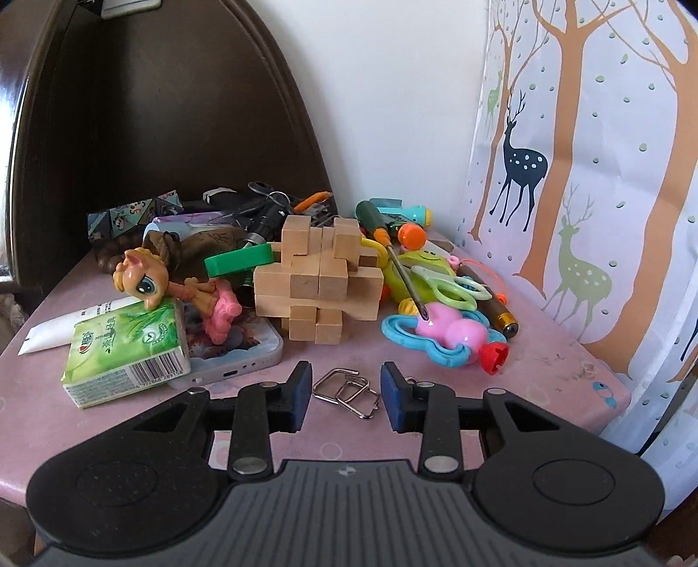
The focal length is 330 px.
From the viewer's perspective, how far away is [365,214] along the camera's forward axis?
32.0cm

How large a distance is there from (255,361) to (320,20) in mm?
415

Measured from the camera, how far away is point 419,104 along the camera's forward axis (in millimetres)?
403

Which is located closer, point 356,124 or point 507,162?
point 507,162

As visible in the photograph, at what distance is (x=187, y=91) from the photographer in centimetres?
29.8

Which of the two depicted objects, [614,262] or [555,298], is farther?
[555,298]

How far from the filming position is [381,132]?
416 millimetres

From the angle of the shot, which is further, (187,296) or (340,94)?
(340,94)

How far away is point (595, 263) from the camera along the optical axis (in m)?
0.219

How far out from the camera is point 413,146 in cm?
43.4

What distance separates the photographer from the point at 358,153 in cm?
42.4

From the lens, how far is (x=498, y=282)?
12.52 inches

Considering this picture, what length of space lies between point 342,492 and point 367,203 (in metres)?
0.322

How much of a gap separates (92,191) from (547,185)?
49.6cm

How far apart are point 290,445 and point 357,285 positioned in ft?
0.303

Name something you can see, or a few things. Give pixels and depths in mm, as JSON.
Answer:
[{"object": "dark headboard", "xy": [153, 109], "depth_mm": 295}, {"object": "pink tabletop", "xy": [537, 374], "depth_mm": 194}, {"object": "wooden block puzzle", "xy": [319, 283], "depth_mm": 167}, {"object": "toy pony", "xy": [174, 287], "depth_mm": 162}, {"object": "green tissue pack", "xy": [126, 354], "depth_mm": 128}, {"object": "phone", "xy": [243, 354], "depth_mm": 173}]

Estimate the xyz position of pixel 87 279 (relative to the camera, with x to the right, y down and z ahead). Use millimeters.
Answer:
(-242, -14, 236)

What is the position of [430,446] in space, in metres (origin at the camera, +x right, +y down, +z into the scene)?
(0.019, 0.034, 0.067)
